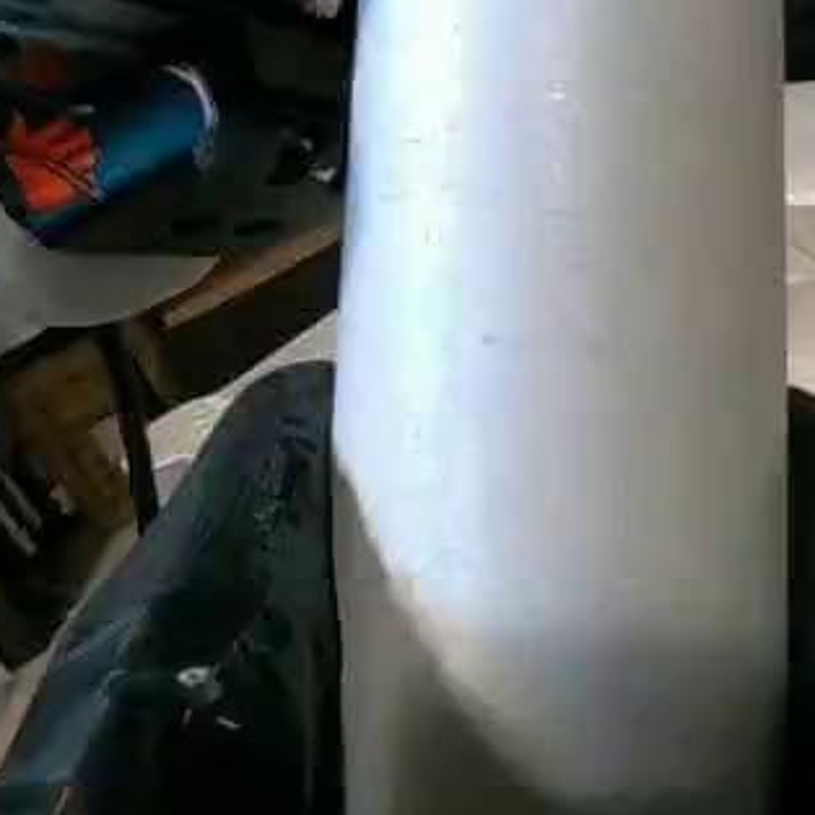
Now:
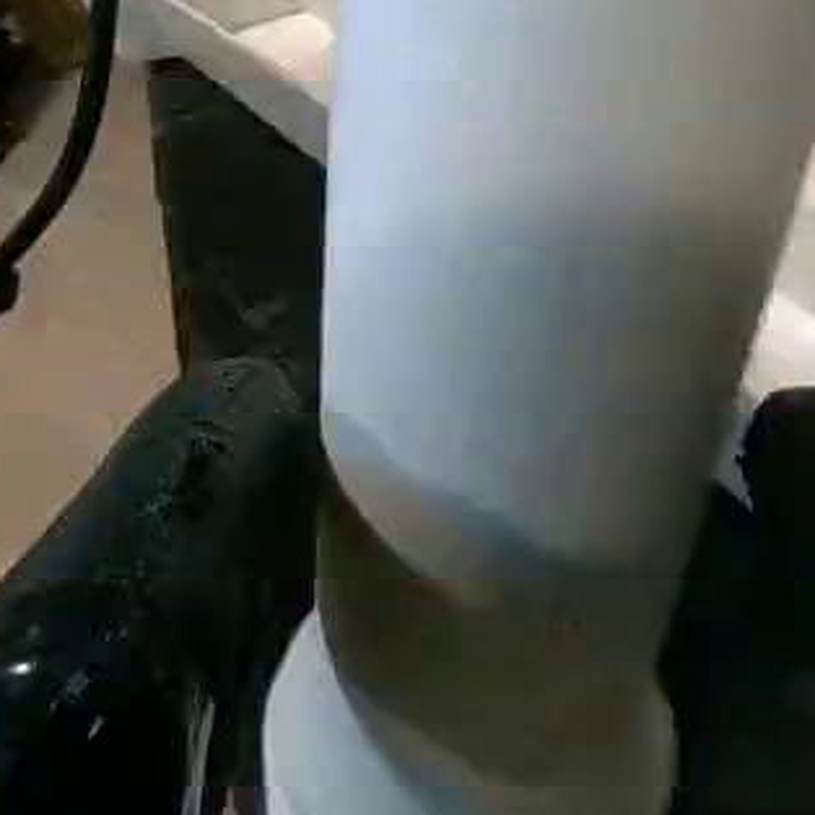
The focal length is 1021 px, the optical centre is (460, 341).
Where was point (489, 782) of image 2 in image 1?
out of view
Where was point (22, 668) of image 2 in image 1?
on the gripper
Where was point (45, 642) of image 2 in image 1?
on the gripper
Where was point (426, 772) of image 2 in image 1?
out of view
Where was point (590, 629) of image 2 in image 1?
on the gripper
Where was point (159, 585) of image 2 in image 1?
on the gripper
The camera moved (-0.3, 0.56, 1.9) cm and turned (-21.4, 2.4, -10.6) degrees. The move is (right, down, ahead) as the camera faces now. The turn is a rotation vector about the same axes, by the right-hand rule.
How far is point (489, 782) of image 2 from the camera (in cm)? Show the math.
Same point in image 1: out of view, so can't triangulate
Estimated depth ≈ 10.7 cm
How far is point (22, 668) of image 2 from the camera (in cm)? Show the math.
Same point in image 1: it moves with the camera, so can't triangulate
Estimated depth ≈ 6.0 cm
